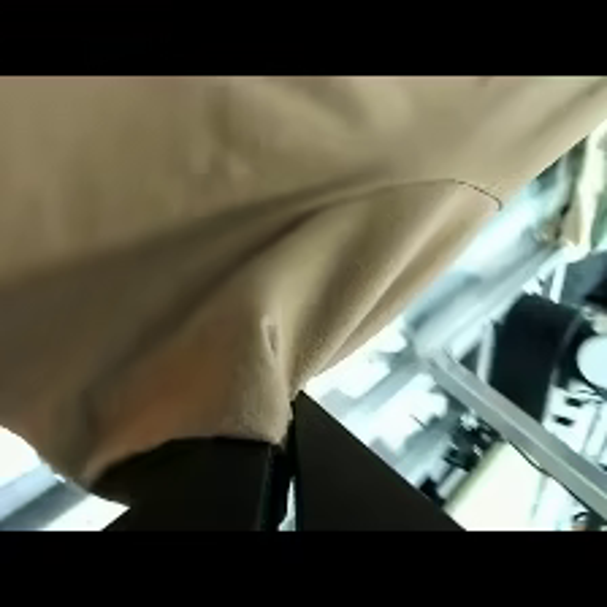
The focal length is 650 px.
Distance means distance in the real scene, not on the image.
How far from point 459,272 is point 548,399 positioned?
7.84 inches

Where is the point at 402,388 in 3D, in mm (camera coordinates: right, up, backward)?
(110, -69, -597)

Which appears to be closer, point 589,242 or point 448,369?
point 448,369

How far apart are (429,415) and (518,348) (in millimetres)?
136

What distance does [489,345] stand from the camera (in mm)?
728

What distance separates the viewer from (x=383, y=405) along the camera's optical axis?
22.72 inches

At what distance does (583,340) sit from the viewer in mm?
694

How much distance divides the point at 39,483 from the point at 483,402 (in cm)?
39.8

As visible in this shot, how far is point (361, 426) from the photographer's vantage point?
0.553 m

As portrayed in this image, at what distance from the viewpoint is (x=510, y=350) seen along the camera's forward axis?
0.729 meters

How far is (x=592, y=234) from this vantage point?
87.0cm

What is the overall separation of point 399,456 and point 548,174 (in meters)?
0.374

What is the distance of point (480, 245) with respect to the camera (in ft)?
2.179

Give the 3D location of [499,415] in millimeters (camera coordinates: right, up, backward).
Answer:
(195, -92, -584)

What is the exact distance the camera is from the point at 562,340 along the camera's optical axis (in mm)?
695

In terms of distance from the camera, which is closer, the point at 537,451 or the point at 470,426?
the point at 537,451

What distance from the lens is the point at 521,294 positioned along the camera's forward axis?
2.472 feet

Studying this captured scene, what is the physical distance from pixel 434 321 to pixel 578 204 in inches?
13.79

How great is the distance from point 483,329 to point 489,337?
0.91 inches

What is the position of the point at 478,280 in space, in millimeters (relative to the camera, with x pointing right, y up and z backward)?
(208, 36, -693)
